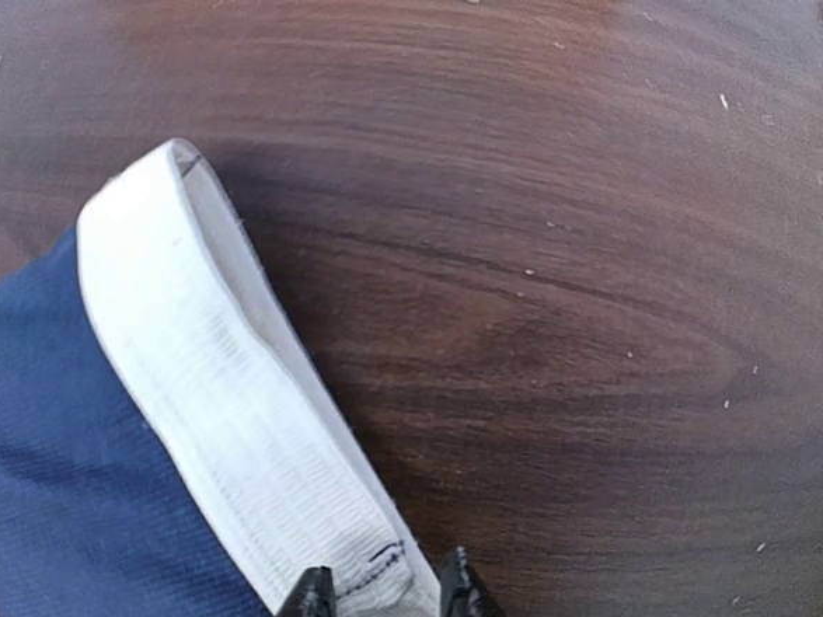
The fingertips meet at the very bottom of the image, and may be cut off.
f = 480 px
1. Is the tool tip left of the cloth at (145, 462)?
[A] Yes
[B] No
[B]
2. Based on the wrist camera, what up or down move of the end effector aligns it with the cloth at (145, 462)?
0.6 inches up
3. How far does the TCP still need to travel forward to reach the level of the cloth at (145, 462)?
0.8 inches
